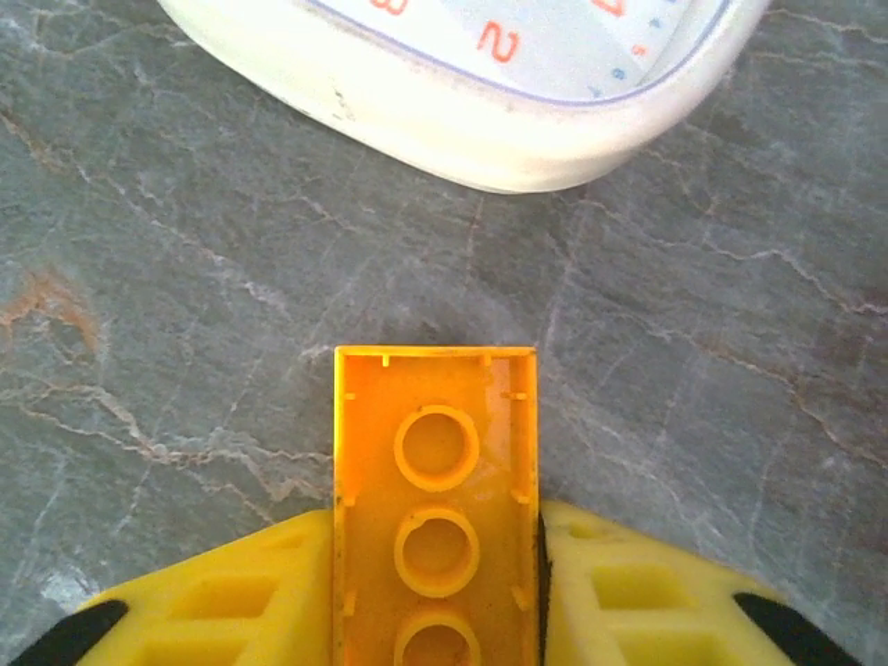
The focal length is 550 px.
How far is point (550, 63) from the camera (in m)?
0.07
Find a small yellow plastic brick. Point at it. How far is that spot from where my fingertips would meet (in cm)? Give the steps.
Where the fingertips would meet: at (444, 536), depth: about 9.4 cm
Small yellow plastic brick: at (436, 512), depth: about 8.3 cm
Ahead = object depth - fingertip depth = 8.3 - 9.4 = -1.1 cm
Right of the fingertips: about -0.1 cm
Down from the fingertips: about -0.7 cm
Distance = sqrt(ahead^2 + right^2 + down^2) = sqrt((-1.1)^2 + (-0.1)^2 + (-0.7)^2) = 1.3 cm
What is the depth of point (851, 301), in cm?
10.8
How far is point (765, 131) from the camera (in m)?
0.11
